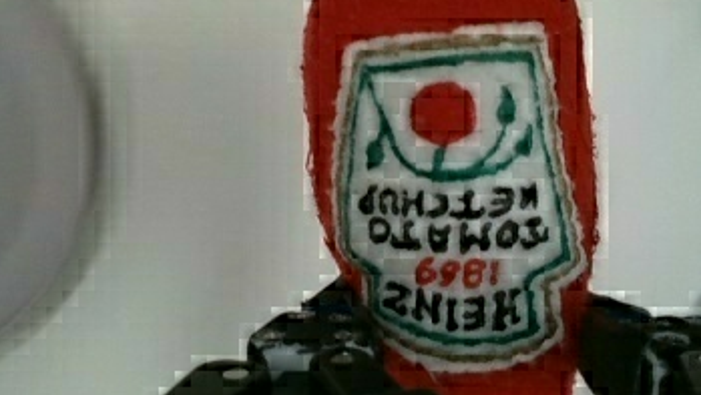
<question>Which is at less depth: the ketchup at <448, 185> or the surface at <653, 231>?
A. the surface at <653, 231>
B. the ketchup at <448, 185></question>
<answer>B. the ketchup at <448, 185></answer>
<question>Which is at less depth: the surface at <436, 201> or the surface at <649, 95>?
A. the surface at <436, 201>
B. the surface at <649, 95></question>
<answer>A. the surface at <436, 201></answer>
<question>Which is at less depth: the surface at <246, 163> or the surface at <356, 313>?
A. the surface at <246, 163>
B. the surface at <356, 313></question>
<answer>B. the surface at <356, 313></answer>
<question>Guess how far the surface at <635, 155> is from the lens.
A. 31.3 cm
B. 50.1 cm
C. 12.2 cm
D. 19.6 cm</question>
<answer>A. 31.3 cm</answer>
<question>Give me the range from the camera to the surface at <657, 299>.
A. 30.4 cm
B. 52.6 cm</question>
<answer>A. 30.4 cm</answer>
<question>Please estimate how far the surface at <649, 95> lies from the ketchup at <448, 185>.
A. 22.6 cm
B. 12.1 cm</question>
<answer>A. 22.6 cm</answer>
